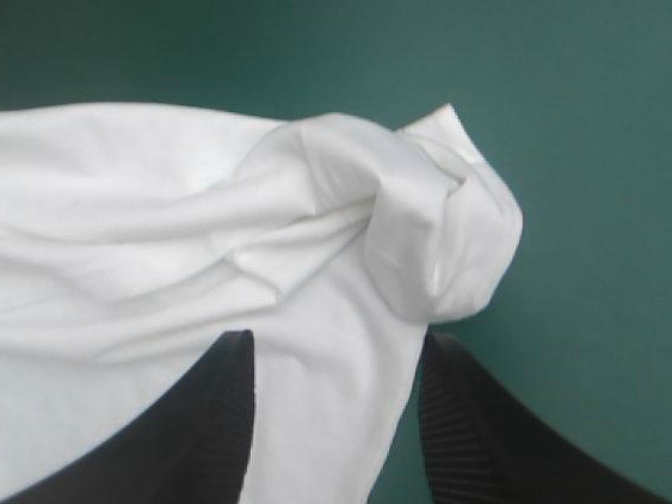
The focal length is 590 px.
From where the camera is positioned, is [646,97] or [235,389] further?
[646,97]

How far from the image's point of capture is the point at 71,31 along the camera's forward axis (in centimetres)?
31.0

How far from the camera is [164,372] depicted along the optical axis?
0.925 ft

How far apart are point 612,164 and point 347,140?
0.124 metres

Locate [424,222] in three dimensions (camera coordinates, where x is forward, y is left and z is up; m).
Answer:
(0.219, -0.033, 0.011)

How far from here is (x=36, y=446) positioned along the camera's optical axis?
0.954ft

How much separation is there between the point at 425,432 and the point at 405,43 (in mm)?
214

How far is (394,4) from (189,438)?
25.5cm

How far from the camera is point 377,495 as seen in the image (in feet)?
0.891

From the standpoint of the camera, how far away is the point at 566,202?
266mm

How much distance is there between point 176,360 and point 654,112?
0.804 ft

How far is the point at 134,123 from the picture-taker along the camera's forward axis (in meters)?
0.281

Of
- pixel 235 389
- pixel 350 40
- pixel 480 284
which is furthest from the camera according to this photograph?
pixel 350 40

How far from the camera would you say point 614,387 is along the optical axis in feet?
0.849

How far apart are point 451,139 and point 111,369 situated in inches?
7.58

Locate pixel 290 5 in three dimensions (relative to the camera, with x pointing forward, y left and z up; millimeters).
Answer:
(292, 23, 124)

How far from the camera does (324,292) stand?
268 millimetres

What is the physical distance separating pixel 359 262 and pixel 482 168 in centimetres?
6.7

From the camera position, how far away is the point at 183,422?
85 mm

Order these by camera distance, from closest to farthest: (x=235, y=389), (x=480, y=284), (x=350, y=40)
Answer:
1. (x=235, y=389)
2. (x=480, y=284)
3. (x=350, y=40)

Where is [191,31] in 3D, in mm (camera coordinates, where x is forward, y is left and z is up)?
(300, 75, 114)

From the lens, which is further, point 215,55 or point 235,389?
point 215,55
